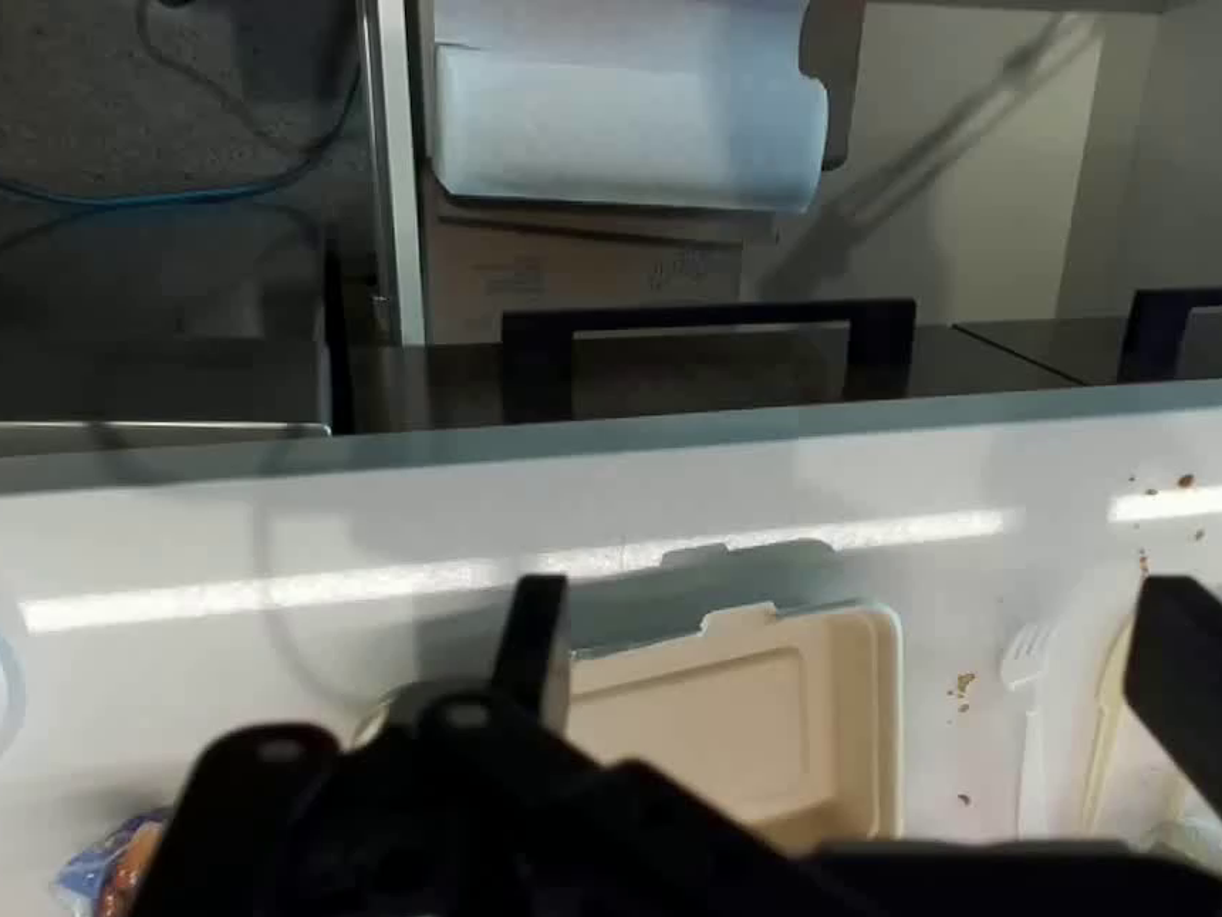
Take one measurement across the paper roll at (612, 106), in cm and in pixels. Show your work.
Real size ≈ 25.2 cm
Opposite edges: (428, 106), (829, 106)
Apparent size = 829 - 428 = 401 px
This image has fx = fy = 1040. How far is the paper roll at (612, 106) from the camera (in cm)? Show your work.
Distance from the camera = focal length * real size / apparent size = 1040 * 25.2 / 401 = 65.4 cm
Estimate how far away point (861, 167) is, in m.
0.89
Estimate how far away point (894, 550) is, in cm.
45.8
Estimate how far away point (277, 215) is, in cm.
103.7
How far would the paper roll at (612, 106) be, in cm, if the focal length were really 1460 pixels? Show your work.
Distance from the camera = focal length * real size / apparent size = 1460 * 25.2 / 401 = 91.8 cm
